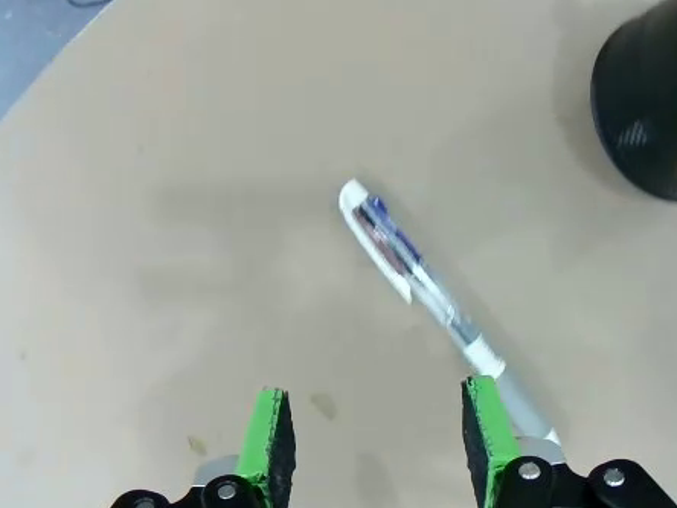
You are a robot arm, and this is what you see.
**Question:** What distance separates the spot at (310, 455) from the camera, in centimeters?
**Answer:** 22.1

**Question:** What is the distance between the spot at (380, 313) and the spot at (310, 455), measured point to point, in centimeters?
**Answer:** 6.7

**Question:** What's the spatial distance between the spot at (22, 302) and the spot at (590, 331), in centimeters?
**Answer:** 24.8

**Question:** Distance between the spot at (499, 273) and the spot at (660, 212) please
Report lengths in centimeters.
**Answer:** 7.7

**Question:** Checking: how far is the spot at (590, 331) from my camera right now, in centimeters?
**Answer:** 21.0

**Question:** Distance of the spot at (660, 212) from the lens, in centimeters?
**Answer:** 20.5

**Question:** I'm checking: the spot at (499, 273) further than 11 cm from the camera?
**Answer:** Yes

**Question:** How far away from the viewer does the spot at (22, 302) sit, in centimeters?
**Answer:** 22.3

